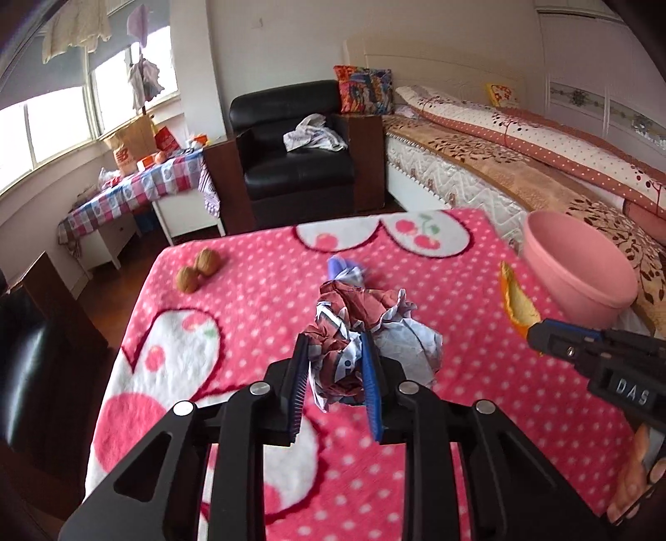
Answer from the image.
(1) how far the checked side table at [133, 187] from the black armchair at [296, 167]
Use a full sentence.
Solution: The segment joining the checked side table at [133, 187] and the black armchair at [296, 167] has a length of 36.5 inches.
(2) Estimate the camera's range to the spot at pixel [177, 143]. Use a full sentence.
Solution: The distance between the lens and the spot at pixel [177, 143] is 58.7 inches.
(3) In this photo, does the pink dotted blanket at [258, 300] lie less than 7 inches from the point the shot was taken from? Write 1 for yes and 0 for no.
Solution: 0
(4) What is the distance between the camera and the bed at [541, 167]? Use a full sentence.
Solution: The bed at [541, 167] appears at a camera distance of 21.1 inches.
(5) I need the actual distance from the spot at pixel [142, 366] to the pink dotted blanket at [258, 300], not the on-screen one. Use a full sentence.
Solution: Going straight from the spot at pixel [142, 366] to the pink dotted blanket at [258, 300] covers 6.1 inches.
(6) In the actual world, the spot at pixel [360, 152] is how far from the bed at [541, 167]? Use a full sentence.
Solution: The spot at pixel [360, 152] and the bed at [541, 167] are 33.7 inches apart.
